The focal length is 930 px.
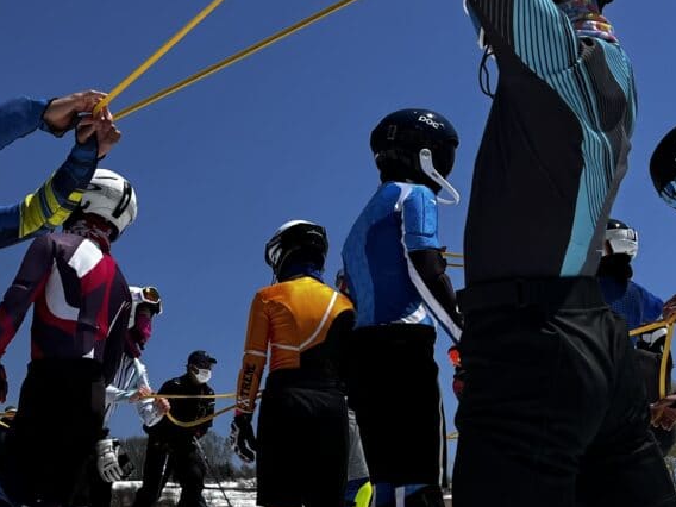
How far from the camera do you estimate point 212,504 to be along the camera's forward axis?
1812 centimetres

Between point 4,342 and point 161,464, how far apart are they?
7254 mm

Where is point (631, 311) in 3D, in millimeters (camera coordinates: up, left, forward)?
(-410, -2001, 6604)

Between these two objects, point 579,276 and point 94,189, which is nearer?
point 579,276

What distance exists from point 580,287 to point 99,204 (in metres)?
3.61

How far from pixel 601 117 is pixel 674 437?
20.1 ft

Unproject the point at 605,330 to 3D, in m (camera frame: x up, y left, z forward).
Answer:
(-0.18, -0.60, 2.15)

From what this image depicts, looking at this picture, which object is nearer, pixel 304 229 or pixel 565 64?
pixel 565 64

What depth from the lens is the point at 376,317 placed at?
13.7 ft

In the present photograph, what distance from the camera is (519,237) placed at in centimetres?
217

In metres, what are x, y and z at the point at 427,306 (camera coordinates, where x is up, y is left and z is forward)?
(-0.24, -0.38, 4.10)

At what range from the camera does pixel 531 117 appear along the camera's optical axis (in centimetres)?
224

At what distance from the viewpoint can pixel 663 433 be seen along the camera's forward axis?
226 inches

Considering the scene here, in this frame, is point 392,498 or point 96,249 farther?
point 96,249

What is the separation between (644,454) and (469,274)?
0.58 m

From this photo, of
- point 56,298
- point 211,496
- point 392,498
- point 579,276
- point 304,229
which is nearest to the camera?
point 579,276

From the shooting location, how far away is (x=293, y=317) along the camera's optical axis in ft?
17.8

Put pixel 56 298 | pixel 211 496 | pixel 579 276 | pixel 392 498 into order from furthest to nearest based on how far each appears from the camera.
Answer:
pixel 211 496 → pixel 56 298 → pixel 392 498 → pixel 579 276

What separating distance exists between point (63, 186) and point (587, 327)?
1965 millimetres

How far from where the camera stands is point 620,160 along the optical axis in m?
2.39

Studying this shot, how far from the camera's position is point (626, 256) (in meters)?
6.58

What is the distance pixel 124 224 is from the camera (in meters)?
5.33

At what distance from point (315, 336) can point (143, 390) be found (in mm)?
3194
